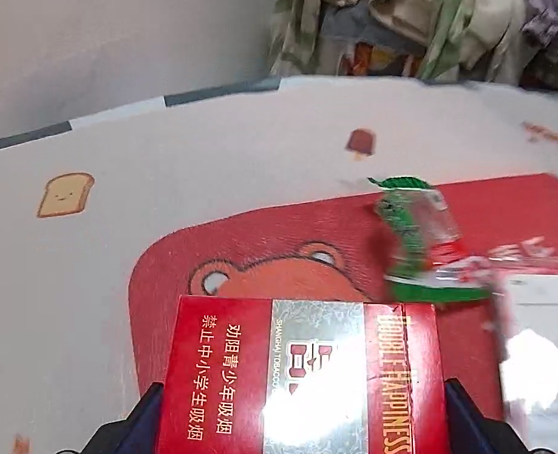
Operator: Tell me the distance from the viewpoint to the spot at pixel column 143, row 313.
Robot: 17.6 centimetres
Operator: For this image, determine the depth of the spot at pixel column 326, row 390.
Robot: 10.1 centimetres
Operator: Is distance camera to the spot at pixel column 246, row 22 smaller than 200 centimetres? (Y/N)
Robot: Y
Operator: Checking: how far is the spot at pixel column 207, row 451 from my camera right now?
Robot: 8.9 centimetres
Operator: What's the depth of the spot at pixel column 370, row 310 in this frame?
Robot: 11.7 centimetres
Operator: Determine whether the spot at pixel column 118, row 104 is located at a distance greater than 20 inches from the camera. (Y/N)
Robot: Y
